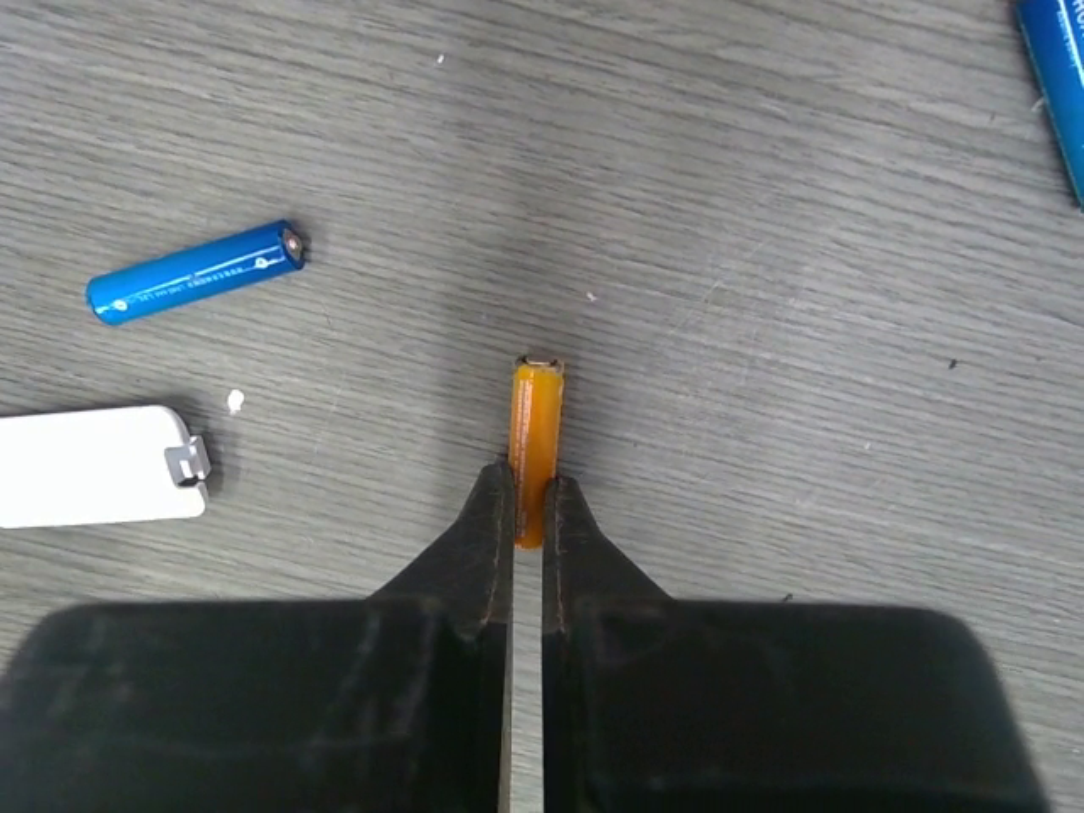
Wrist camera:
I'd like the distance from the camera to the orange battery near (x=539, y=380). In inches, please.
Approximately 5 in
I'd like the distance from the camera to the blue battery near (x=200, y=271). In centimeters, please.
Approximately 13 cm
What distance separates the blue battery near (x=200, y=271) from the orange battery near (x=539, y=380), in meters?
Approximately 0.07 m
